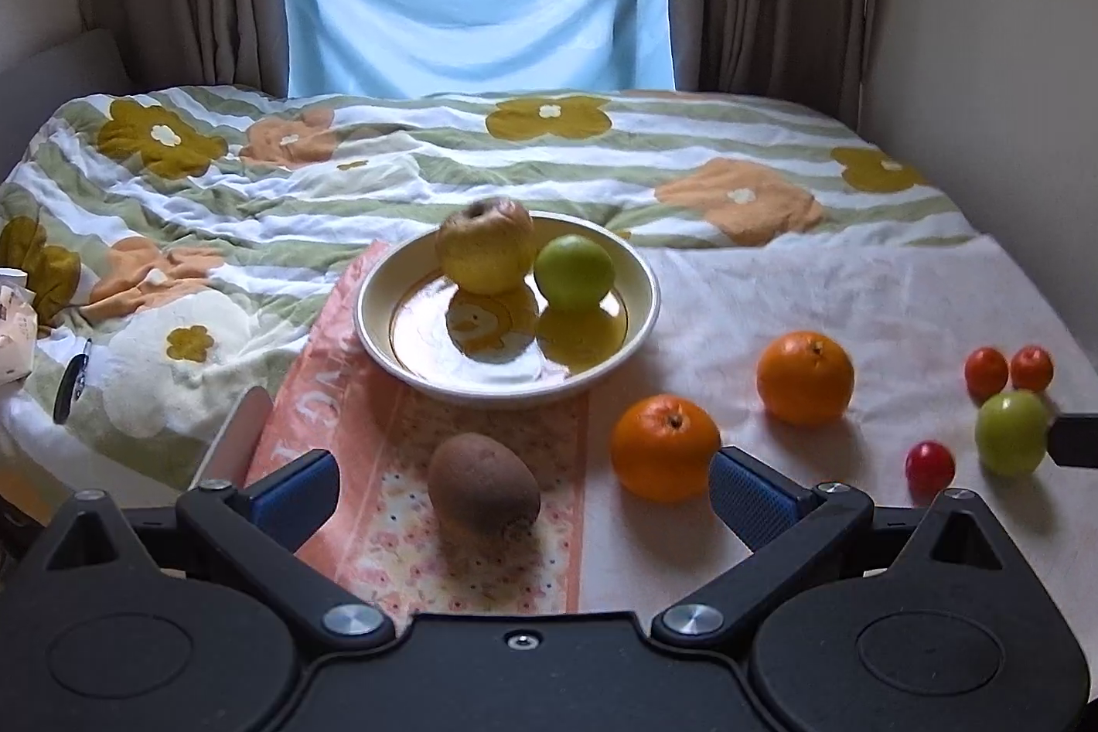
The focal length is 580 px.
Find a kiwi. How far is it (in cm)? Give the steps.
Pixel: (481, 488)
Opposite edges: (429, 465), (539, 508)
Span in the image = √((539 - 429)² + (508 - 465)²) = 118 px
Real span ≈ 5.7 cm
Depth = focal length × real span / span in the image = 580 × 5.7 / 118 = 28.0 cm
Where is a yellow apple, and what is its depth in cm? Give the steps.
Pixel: (485, 244)
Opposite edges: (439, 261), (534, 234)
Span in the image = √((534 - 439)² + (261 - 234)²) = 99 px
Real span ≈ 6.7 cm
Depth = focal length × real span / span in the image = 580 × 6.7 / 99 = 39.3 cm
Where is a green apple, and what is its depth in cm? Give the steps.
Pixel: (575, 272)
Opposite edges: (534, 272), (615, 272)
Span in the image = 615 - 534 = 81 px
Real span ≈ 5.3 cm
Depth = focal length × real span / span in the image = 580 × 5.3 / 81 = 38.0 cm
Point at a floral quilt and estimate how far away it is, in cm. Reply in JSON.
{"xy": [185, 230], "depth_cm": 91.0}
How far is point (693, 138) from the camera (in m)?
1.086
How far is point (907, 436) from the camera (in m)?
0.298
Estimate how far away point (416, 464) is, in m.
0.308
